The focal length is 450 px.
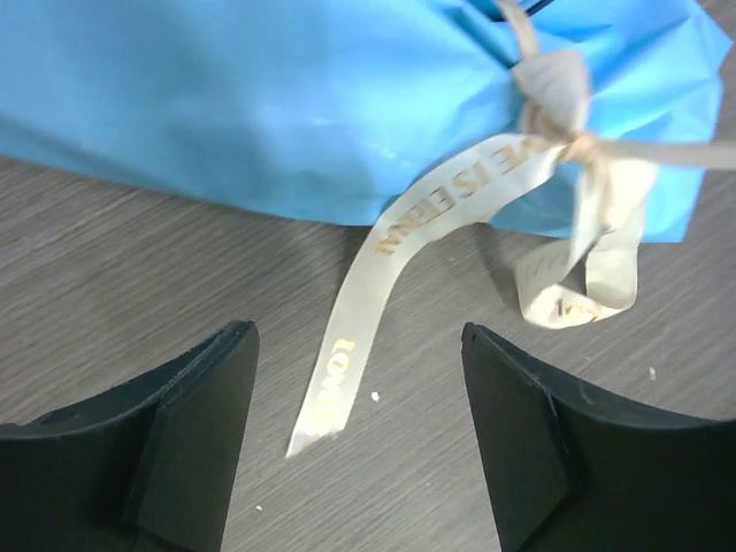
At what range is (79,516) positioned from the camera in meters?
0.061

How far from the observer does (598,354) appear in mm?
272

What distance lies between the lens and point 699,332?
0.960 ft

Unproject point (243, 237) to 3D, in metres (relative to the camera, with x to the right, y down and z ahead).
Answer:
(-0.057, -0.019, 0.206)

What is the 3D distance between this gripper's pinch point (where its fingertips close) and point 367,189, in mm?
60

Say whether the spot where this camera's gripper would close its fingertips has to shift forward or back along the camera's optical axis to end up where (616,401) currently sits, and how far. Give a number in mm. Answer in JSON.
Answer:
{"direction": "back", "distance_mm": 66}

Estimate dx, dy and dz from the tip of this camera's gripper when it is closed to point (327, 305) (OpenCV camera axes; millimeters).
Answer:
(-17, -5, 72)

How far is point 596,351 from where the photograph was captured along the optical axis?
0.271m

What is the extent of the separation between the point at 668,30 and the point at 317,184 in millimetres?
154

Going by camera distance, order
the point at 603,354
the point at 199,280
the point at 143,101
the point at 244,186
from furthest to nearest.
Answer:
the point at 603,354
the point at 199,280
the point at 244,186
the point at 143,101

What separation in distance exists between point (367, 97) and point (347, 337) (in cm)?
11.7

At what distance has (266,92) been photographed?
0.498ft

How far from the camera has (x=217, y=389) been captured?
0.111 meters

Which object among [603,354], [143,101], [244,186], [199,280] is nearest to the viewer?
[143,101]

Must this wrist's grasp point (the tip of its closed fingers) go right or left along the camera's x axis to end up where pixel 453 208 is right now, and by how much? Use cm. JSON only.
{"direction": "right", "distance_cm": 3.8}

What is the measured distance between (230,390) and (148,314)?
0.100 metres

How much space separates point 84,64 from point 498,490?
0.176 m

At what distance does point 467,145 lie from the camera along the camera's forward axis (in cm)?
17.4

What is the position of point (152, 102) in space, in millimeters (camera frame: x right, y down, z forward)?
(-73, -59, 150)

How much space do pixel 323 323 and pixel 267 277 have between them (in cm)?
3.6

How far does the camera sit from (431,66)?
6.28 inches

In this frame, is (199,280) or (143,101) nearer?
(143,101)

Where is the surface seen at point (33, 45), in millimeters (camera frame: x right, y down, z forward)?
(-104, -72, 139)

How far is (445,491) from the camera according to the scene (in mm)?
255

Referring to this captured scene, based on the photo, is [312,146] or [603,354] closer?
[312,146]

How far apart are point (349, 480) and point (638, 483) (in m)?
0.202

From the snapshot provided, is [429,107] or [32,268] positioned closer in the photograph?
[429,107]
